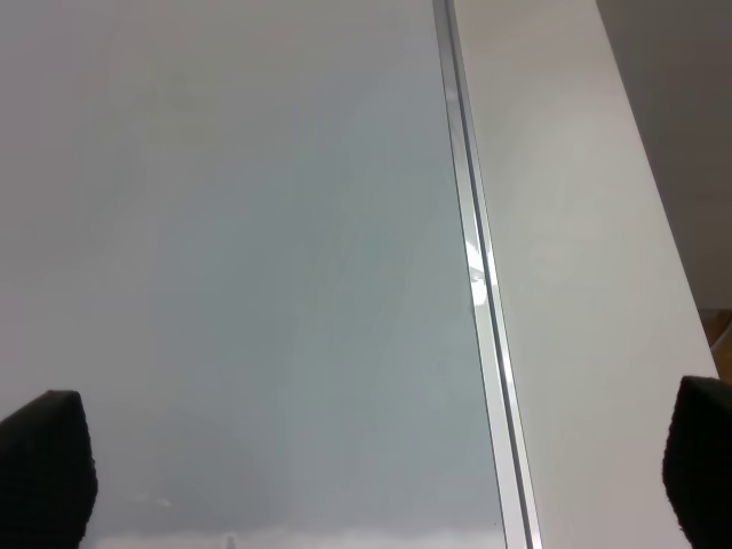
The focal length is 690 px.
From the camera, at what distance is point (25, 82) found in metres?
0.492

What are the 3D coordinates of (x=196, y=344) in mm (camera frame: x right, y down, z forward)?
(-99, 40, 400)

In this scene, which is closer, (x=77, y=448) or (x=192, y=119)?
(x=77, y=448)

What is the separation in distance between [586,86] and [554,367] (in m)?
0.259

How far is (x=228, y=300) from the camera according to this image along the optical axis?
0.418m

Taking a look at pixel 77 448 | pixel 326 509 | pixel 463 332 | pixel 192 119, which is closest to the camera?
pixel 77 448

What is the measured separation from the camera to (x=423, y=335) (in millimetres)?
418

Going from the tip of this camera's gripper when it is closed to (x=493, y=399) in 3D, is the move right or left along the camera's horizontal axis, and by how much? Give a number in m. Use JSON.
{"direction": "right", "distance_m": 0.069}

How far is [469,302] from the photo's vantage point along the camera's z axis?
0.434 meters

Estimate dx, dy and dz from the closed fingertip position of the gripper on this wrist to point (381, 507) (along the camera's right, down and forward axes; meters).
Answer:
(0.004, 0.089, 0.239)

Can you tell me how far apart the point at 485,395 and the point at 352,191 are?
0.537ft

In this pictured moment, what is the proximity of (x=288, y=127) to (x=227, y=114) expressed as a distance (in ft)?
0.146

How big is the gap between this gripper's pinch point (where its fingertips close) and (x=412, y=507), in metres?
0.258

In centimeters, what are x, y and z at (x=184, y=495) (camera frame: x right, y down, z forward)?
(-9.2, 11.1, 35.3)

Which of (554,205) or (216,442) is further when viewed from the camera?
(554,205)

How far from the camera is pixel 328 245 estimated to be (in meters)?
0.446

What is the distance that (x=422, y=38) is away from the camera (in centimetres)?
56.5

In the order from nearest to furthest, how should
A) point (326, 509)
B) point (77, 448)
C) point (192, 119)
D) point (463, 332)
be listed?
point (77, 448) → point (326, 509) → point (463, 332) → point (192, 119)

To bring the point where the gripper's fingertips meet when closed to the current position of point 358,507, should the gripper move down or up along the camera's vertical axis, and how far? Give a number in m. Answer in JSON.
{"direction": "down", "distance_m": 0.089}

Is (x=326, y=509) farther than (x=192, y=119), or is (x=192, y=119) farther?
(x=192, y=119)

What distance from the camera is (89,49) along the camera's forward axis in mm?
517

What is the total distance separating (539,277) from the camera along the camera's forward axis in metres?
0.449

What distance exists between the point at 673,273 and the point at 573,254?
6.5 centimetres

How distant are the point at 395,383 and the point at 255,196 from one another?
158mm

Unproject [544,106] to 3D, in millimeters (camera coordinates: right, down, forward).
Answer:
(136, -130, 539)

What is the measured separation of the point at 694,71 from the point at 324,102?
503 mm

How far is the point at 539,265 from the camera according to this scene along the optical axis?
0.454 m
